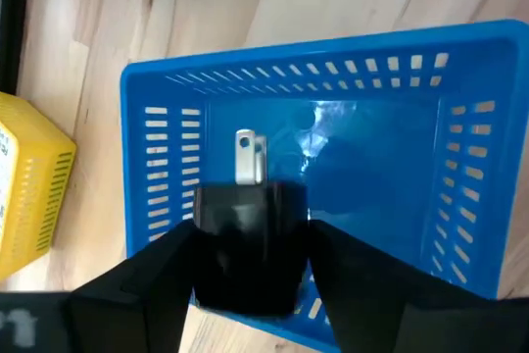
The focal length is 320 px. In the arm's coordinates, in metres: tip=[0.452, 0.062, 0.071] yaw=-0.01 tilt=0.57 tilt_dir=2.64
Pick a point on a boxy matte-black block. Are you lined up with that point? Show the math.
Boxy matte-black block: pixel (251, 212)
Spot straight below the gripper: (254, 235)
Gap right in the image ≈ 0.007 m
Gap up in the image ≈ 0.011 m
Image right, in the arm's axes = (cos(yaw), sin(yaw)) = (cos(-0.01), sin(-0.01)) = (1.000, -0.010)
Image up, in the arm's axes = (-sin(yaw), cos(yaw)) = (0.010, 1.000)
Move = gap right × image right + gap up × image up = 0.007 × (1.000, -0.010) + 0.011 × (0.010, 1.000) = (0.007, 0.011) m
Target = tip + move = (0.452, 0.062) + (0.007, 0.011) = (0.459, 0.073) m
Length of the move = √(0.007² + 0.011²) = 0.013 m
Lined up (within 0.02 m)? 0.013 < 0.02, so yes
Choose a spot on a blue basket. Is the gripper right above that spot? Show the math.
Blue basket: pixel (321, 54)
Spot straight below the gripper: (254, 235)
Gap right in the image ≈ 0.018 m
Gap up in the image ≈ 0.061 m
Image right, in the arm's axes = (cos(yaw), sin(yaw)) = (cos(-0.01), sin(-0.01)) = (1.000, -0.010)
Image up, in the arm's axes = (-sin(yaw), cos(yaw)) = (0.010, 1.000)
Move = gap right × image right + gap up × image up = 0.018 × (1.000, -0.010) + 0.061 × (0.010, 1.000) = (0.019, 0.061) m
Target = tip + move = (0.452, 0.062) + (0.019, 0.061) = (0.471, 0.123) m
Length of the move = √(0.019² + 0.061²) = 0.064 m
Lined up (within 0.02 m)? 0.064 ≥ 0.02, so no
